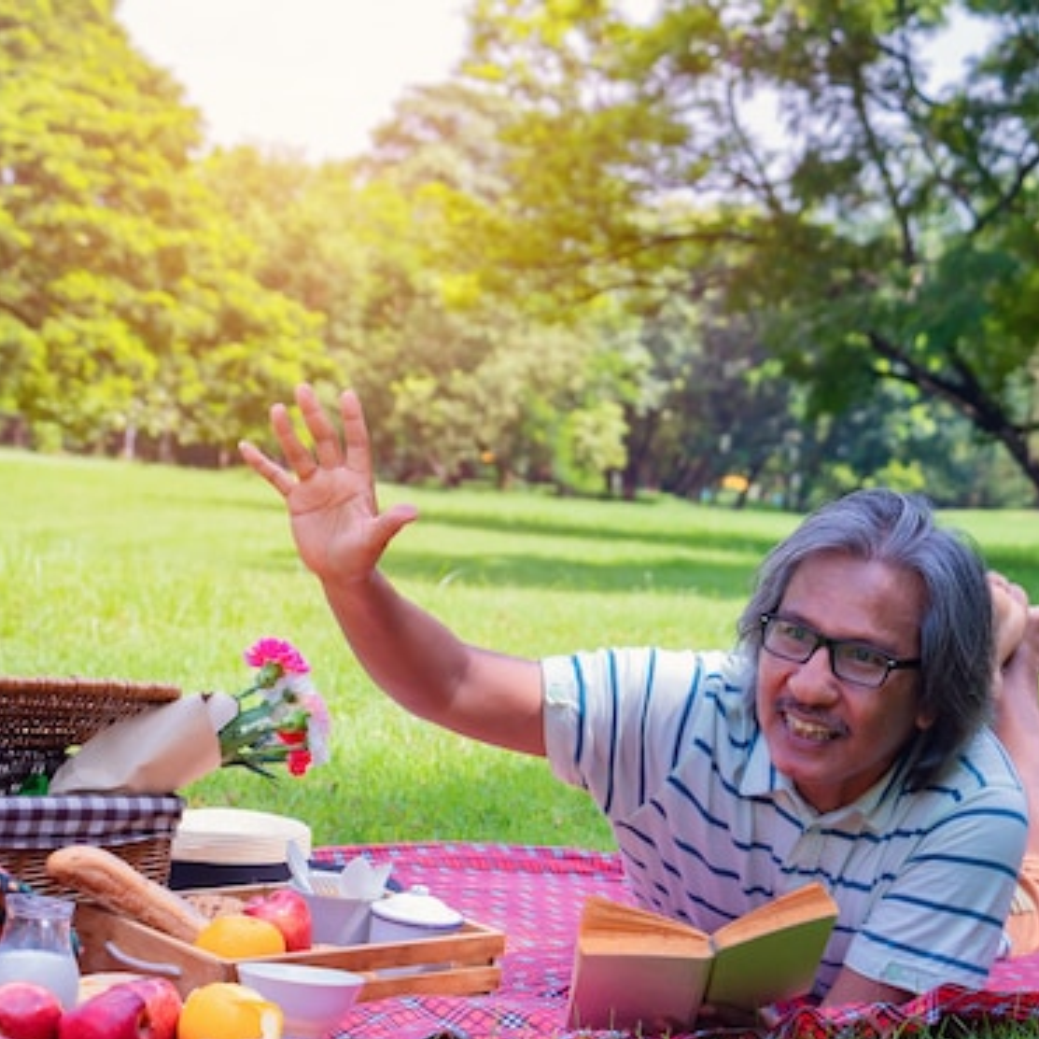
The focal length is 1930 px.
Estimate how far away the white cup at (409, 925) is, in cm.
302.8
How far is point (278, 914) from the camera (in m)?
2.902
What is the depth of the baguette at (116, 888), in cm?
289.3
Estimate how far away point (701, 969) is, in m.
2.648
